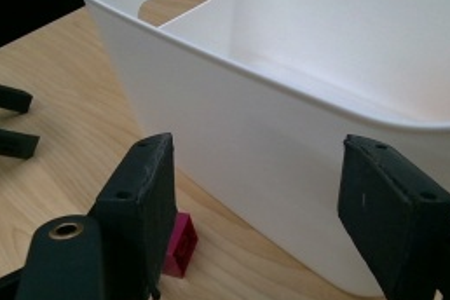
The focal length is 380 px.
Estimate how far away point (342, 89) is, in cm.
34.7
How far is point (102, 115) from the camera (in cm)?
38.6
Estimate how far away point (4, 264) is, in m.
0.277
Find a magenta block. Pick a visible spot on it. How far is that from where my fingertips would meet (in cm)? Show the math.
Where the fingertips would meet: pixel (257, 173), depth ≈ 11.2 cm
Magenta block: pixel (178, 245), depth ≈ 24.0 cm
Forward = object depth - fingertip depth = 24.0 - 11.2 = 12.8 cm
Right of the fingertips ≈ -4.0 cm
Down from the fingertips ≈ 5.3 cm
Straight-line distance = sqrt(forward^2 + right^2 + down^2) = sqrt(12.8^2 + (-4.0)^2 + 5.3^2) = 14.4 cm
